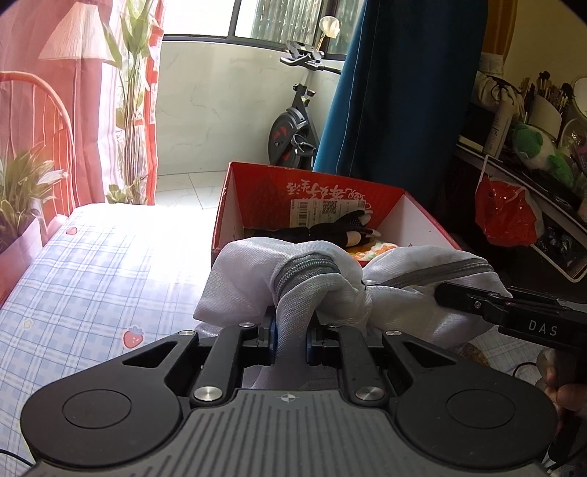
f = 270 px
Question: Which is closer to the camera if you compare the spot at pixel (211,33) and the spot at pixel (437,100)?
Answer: spot at pixel (437,100)

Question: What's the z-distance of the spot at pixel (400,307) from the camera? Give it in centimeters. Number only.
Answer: 17.0

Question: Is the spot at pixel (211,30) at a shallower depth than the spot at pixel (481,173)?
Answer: No.

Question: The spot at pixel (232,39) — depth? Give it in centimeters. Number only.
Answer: 153.6

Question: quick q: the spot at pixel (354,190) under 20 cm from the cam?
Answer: No.

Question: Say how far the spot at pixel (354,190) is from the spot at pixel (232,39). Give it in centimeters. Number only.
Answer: 186.2

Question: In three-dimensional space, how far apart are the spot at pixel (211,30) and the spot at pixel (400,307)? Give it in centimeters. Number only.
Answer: 215.4

